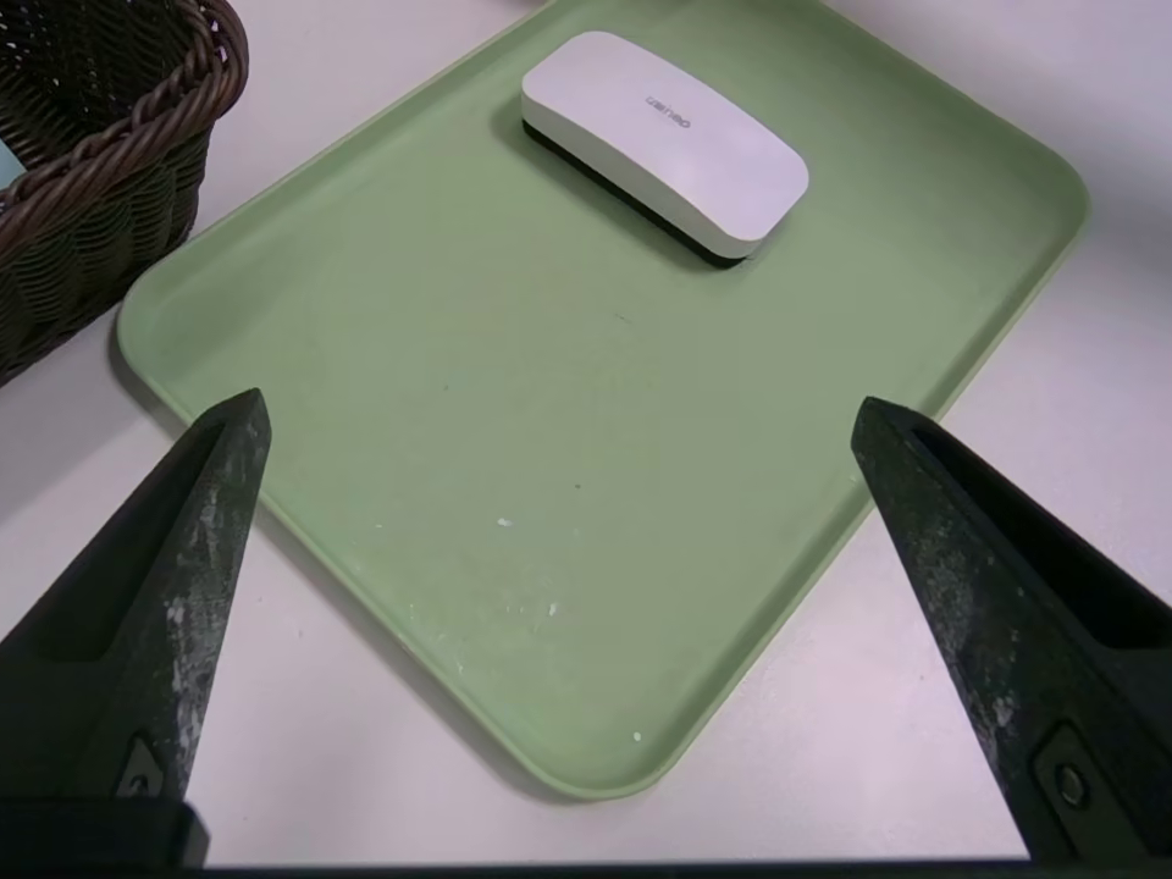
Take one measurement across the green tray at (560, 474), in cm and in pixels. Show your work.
True size ≈ 26.9 cm
Edge pixels: (364, 127), (860, 515)
Size in the image = √((860 − 364)² + (515 − 127)²) = 630 px
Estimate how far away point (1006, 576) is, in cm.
8.4
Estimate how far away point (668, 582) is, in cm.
28.5
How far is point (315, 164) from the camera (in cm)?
34.2
